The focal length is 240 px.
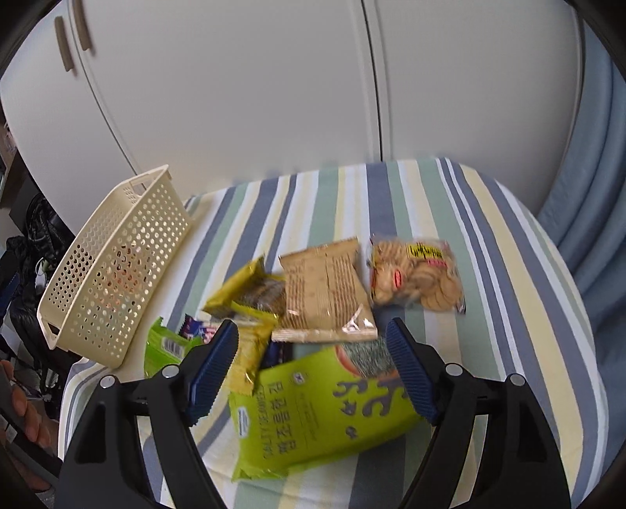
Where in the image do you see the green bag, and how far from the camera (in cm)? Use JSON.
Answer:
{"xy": [324, 411], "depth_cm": 12.4}

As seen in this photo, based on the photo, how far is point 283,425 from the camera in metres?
0.12

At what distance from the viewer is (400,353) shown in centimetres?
9.2

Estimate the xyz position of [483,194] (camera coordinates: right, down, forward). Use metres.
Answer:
(0.237, -0.090, 0.265)

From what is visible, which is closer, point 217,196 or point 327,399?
point 327,399

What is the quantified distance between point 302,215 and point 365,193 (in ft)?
0.29

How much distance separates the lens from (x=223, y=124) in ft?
0.99

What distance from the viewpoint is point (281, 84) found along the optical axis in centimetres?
25.6

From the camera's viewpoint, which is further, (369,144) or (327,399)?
(369,144)

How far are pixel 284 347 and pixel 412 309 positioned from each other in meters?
0.12

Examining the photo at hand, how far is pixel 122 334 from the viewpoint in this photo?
8.75 inches

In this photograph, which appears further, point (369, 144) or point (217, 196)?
point (217, 196)

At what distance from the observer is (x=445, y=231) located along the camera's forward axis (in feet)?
0.80

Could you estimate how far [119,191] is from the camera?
1.096 feet

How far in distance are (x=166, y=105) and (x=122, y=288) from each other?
0.28 meters

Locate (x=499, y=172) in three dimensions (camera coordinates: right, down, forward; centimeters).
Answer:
(32.6, -15.1, 30.9)

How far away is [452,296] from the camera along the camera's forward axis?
179 millimetres

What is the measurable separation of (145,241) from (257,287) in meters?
0.18
